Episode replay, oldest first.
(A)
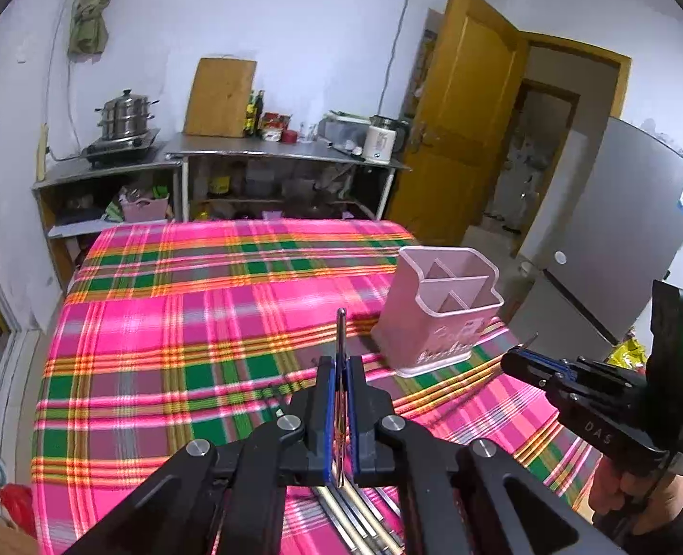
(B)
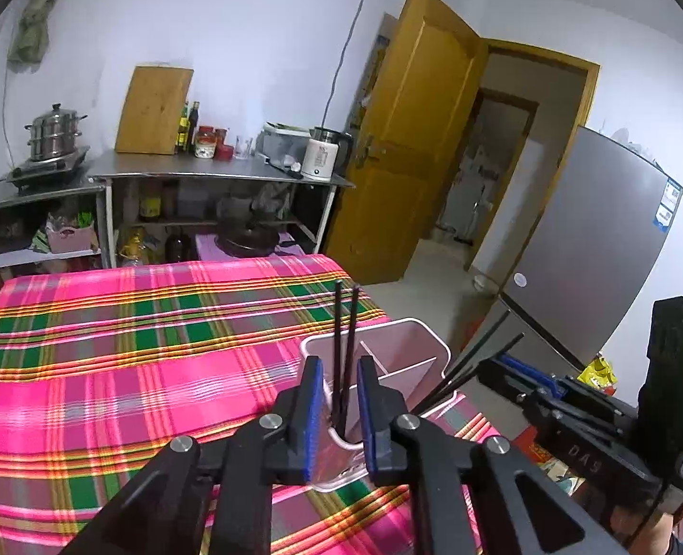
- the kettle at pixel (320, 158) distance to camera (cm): 123
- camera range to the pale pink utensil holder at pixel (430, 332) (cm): 30
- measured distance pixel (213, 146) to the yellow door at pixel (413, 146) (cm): 111
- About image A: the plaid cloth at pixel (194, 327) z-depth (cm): 35
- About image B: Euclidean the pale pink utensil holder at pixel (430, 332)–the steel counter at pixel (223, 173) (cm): 105
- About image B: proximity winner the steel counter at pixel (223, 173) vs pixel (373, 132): steel counter at pixel (223, 173)
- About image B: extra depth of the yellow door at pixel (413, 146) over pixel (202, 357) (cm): 124
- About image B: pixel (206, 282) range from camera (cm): 49
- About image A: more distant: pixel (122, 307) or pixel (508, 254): pixel (508, 254)
